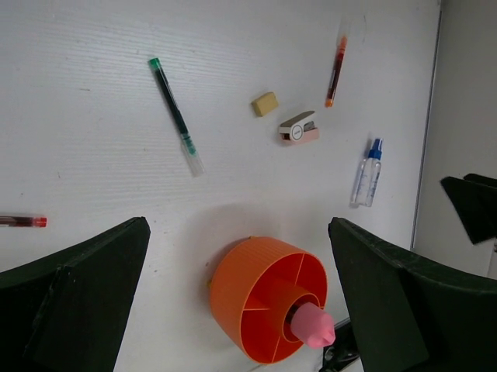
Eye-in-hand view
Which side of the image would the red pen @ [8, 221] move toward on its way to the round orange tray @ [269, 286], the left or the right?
right
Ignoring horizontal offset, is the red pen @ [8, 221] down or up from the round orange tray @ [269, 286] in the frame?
up
